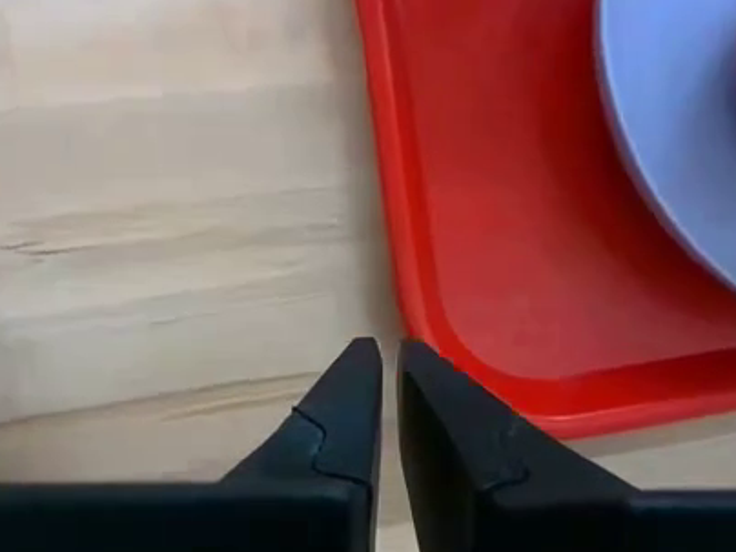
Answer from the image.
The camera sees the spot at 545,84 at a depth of 26.5 cm.
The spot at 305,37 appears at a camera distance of 25.1 cm.
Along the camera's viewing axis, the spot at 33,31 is 23.5 cm out.
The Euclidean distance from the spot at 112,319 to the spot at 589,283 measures 20.5 cm.
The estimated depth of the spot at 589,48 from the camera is 26.9 cm.
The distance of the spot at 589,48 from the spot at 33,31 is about 24.1 cm.
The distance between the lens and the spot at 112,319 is 23.6 cm.
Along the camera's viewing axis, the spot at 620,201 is 26.9 cm out.
